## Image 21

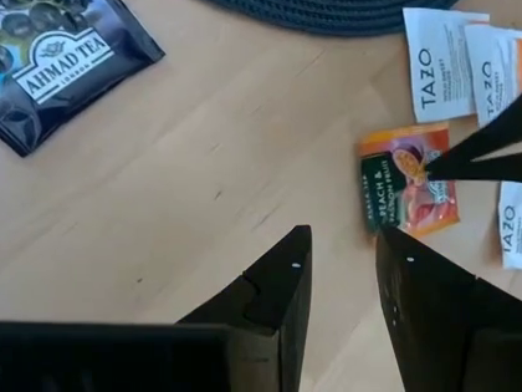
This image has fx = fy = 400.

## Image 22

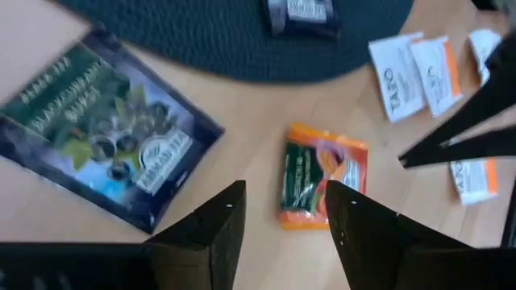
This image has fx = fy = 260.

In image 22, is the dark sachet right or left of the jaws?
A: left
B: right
A

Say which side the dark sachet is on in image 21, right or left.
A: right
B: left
B

